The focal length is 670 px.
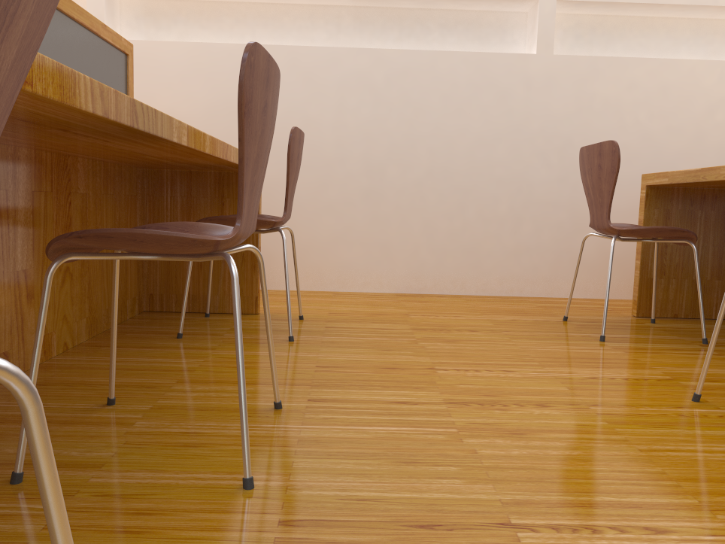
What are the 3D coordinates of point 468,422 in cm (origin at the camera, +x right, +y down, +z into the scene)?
(22, 31, 138)

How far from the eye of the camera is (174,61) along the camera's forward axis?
10.8ft

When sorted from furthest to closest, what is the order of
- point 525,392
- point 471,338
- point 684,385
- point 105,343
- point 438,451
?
point 471,338, point 105,343, point 684,385, point 525,392, point 438,451

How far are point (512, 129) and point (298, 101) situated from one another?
1.07 metres

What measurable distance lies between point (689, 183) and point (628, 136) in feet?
2.93

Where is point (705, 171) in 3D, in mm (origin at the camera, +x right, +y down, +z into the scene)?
(1191, -348, 2316)

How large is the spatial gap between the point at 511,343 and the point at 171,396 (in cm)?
117

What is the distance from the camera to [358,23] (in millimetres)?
3481

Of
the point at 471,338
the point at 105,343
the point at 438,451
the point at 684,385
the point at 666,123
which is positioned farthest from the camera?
the point at 666,123

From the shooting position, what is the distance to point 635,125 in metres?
3.33

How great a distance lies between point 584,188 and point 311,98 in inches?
56.3

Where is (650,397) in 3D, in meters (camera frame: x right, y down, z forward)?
(0.70, 0.30, 1.61)

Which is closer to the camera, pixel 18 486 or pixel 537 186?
pixel 18 486

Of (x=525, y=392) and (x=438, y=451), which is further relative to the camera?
(x=525, y=392)

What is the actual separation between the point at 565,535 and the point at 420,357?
1.07 meters

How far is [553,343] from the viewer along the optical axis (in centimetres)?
224

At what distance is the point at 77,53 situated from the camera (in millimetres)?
2063

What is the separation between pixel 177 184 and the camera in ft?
8.46

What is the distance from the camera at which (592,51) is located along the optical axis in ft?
11.5

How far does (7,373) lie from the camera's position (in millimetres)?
372

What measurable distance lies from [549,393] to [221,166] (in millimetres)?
1308

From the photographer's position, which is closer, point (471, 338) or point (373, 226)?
point (471, 338)

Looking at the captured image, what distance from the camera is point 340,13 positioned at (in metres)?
3.48
